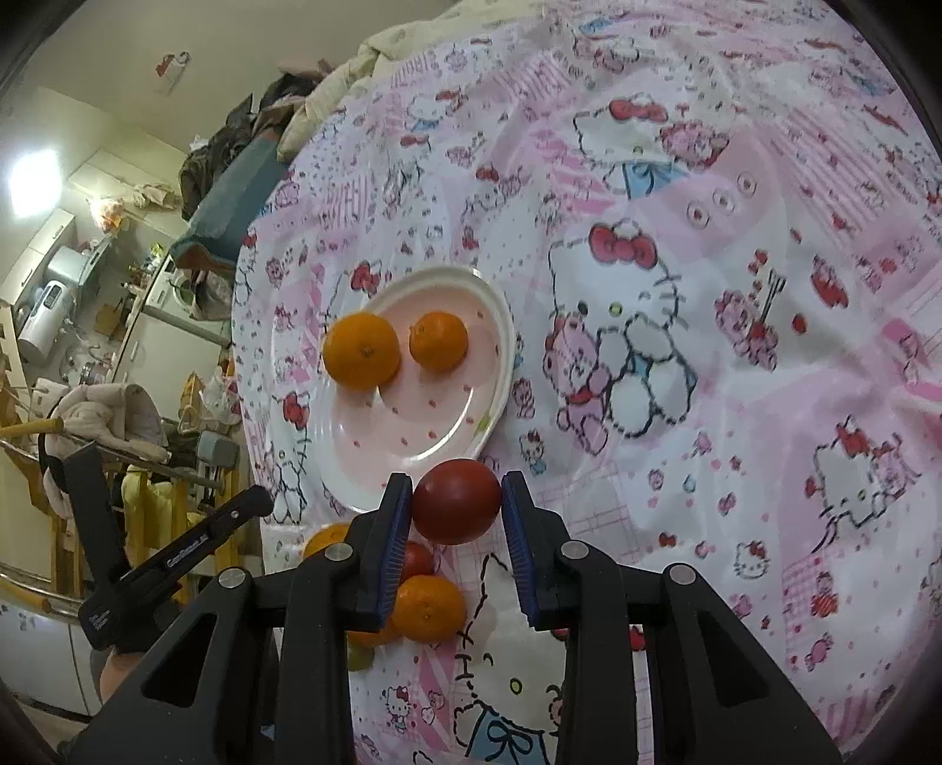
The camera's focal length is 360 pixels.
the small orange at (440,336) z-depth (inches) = 9.7
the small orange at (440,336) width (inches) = 1.6
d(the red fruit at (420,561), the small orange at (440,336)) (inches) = 5.9
